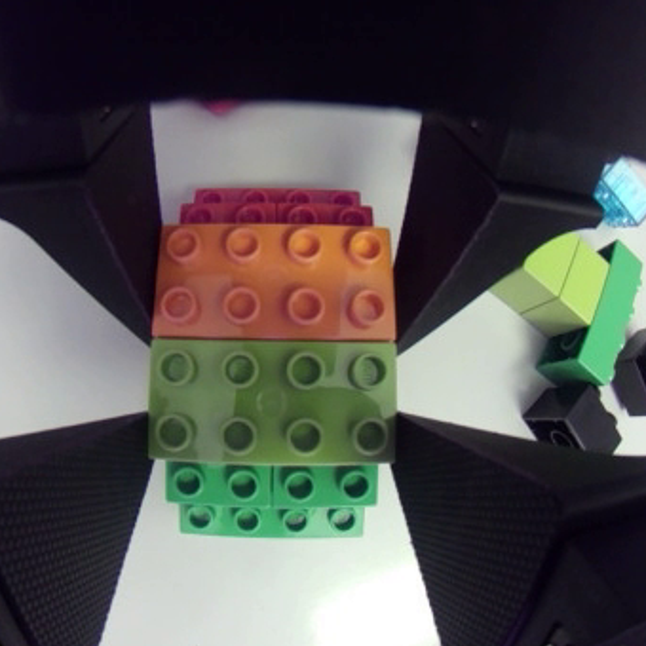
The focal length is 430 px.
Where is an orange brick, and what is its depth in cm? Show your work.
Position in the image: (266, 282)
Endpoints: (159, 280), (393, 284)
Span in pixels = sqrt((393 - 159)^2 + (284 - 280)^2) = 234 px
Actual span: about 6.9 cm
Depth = focal length * actual span / span in pixels = 430 * 6.9 / 234 = 12.7 cm
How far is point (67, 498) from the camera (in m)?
0.07
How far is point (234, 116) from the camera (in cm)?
18.7
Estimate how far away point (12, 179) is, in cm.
7.1
